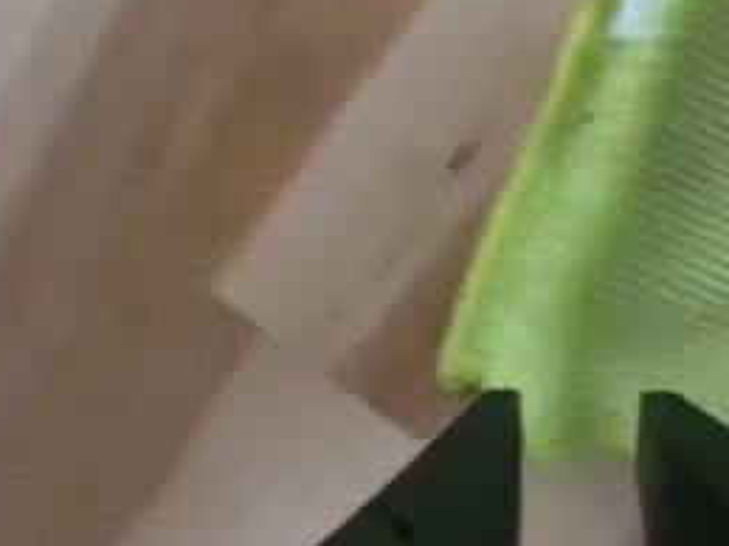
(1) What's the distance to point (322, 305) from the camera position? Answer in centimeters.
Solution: Close to 15.2cm.
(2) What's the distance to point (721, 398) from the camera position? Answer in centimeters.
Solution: Close to 14.0cm.
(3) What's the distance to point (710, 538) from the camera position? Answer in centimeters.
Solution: Close to 7.3cm.
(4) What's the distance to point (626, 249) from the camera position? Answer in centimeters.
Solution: Close to 13.8cm.
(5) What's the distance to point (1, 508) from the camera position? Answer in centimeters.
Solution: Close to 16.7cm.
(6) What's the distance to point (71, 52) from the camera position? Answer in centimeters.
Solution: Close to 15.1cm.
